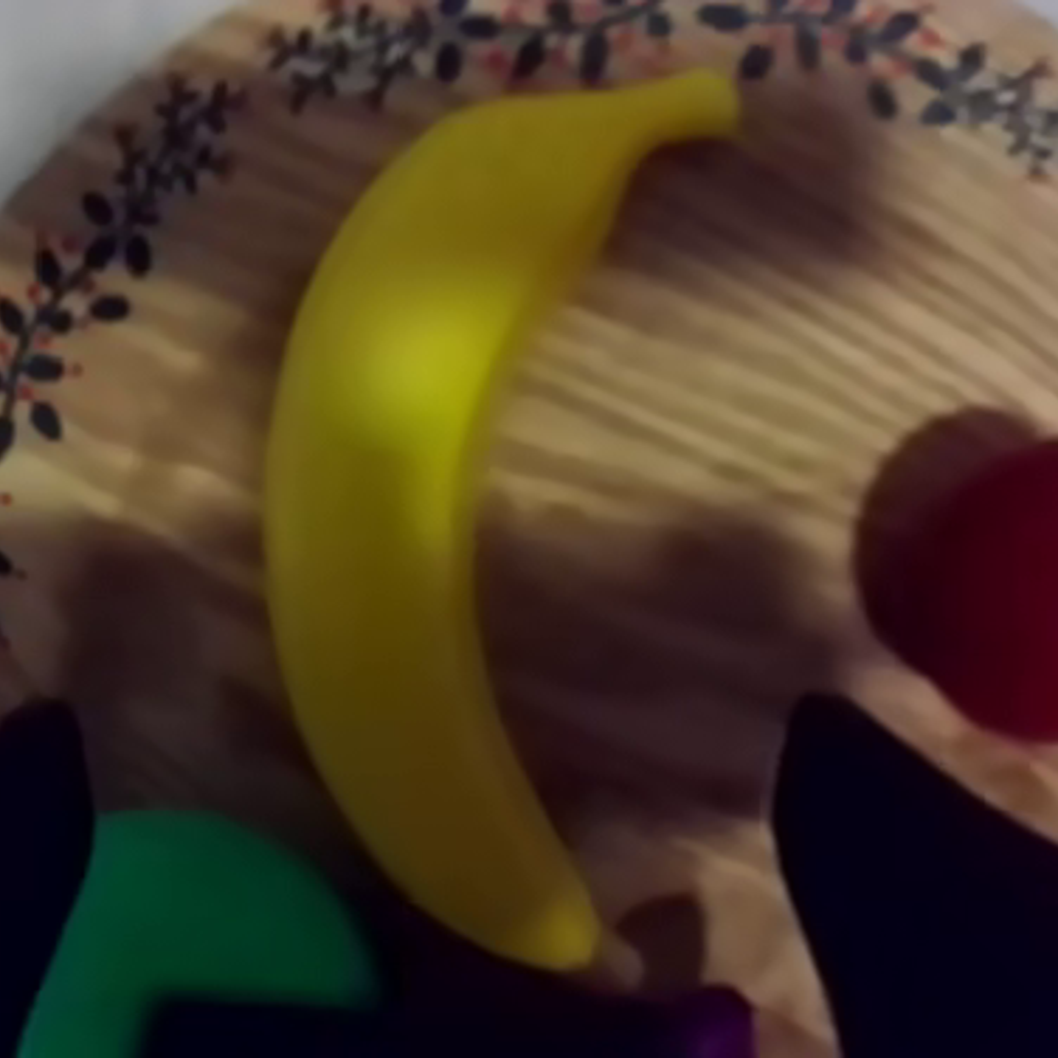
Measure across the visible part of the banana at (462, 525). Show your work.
Physical span ≈ 12.4 cm
Endpoints: (402, 888), (533, 96)
Span in pixels = √((533 - 402)² + (888 - 96)²) = 803 px
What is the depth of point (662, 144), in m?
0.172
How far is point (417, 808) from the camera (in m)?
0.160
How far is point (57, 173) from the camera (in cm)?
17.4
